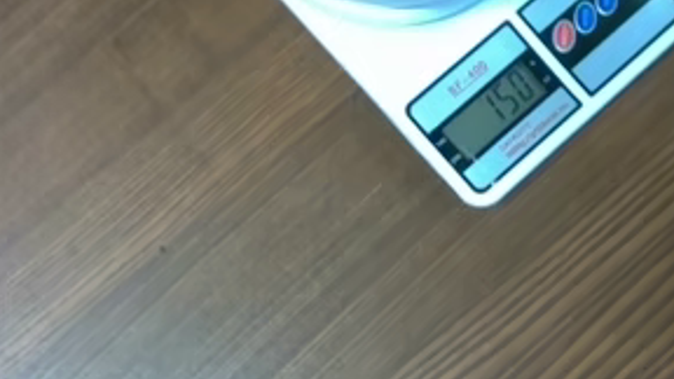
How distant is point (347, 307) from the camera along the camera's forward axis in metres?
0.371

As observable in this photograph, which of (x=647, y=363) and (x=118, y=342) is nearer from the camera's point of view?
(x=647, y=363)

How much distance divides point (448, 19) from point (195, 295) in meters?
0.179

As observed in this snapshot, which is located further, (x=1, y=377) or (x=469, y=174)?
(x=1, y=377)

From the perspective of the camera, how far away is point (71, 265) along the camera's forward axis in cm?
39.8

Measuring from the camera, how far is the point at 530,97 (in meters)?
0.354

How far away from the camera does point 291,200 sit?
385mm

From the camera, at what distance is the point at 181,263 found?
38.9 centimetres

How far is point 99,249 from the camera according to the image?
39.7 cm

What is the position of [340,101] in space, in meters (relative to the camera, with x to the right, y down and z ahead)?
(0.004, -0.044, 0.389)

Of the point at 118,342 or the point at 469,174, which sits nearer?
the point at 469,174

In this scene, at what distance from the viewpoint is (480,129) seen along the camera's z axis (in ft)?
1.166

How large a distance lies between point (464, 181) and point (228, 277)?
0.123m

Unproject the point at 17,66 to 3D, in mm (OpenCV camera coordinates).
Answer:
(-155, -62, 420)

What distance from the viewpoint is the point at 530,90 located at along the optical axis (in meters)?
0.355

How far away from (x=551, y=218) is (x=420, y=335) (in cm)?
8.5

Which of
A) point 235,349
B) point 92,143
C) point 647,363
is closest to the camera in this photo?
point 647,363

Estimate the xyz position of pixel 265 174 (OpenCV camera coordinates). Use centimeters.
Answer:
(-3.3, -0.7, 38.9)

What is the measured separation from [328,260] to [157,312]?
0.084m

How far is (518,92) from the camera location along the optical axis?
35.5 centimetres

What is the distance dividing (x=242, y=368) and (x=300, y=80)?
0.469ft

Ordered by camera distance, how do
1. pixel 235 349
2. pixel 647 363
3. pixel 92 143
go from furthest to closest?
1. pixel 92 143
2. pixel 235 349
3. pixel 647 363

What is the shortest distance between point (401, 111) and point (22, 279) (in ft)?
0.653
